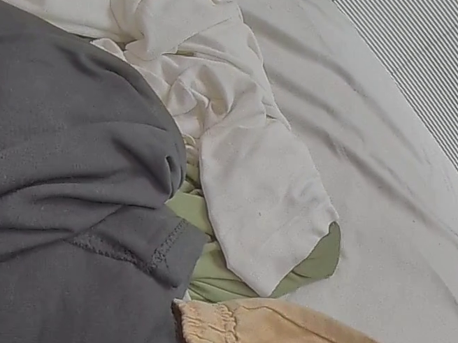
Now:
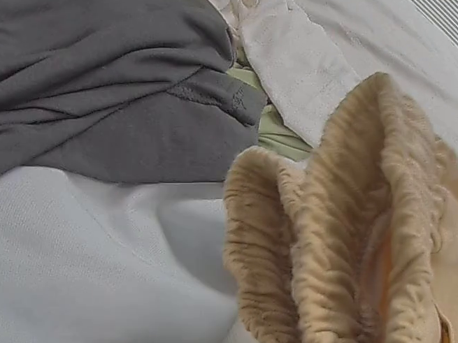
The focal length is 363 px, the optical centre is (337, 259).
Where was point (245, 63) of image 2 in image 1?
[197, 184]
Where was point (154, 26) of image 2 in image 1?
[67, 150]
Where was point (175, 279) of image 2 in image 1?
out of view
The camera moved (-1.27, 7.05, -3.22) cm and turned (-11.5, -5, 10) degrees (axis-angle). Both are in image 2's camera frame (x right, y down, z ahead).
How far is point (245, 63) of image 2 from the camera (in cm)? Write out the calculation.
In image 1: (197, 184)
Lens distortion: too large to triangulate
Depth by eye ≈ 24.7 cm
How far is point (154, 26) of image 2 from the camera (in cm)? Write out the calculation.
In image 1: (67, 150)
Lens distortion: too large to triangulate
Depth by eye ≈ 15.6 cm
